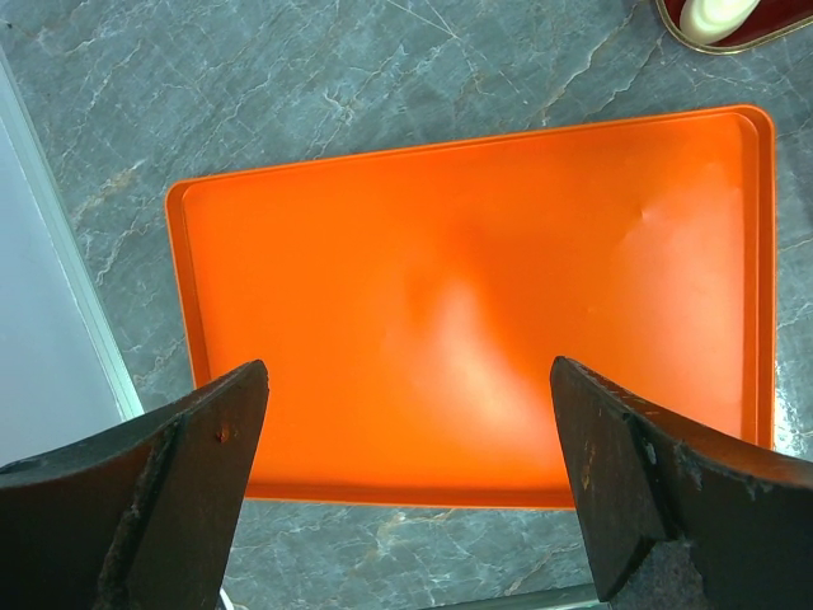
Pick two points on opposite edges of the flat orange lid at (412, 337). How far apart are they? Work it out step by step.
True span ≈ 33.2 cm
Endpoints: (192, 366), (777, 291)
Span in pixels = √((777 − 192)² + (366 − 291)²) = 590 px
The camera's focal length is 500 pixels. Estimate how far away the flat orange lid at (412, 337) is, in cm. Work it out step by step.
Depth = focal length × true span ÷ span in pixels = 500 × 33.2 ÷ 590 = 28.1 cm
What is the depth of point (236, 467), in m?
0.122
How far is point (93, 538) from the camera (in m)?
0.068
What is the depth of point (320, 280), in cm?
29.6
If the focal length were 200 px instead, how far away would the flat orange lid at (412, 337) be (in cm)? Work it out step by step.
Depth = focal length × true span ÷ span in pixels = 200 × 33.2 ÷ 590 = 11.3 cm
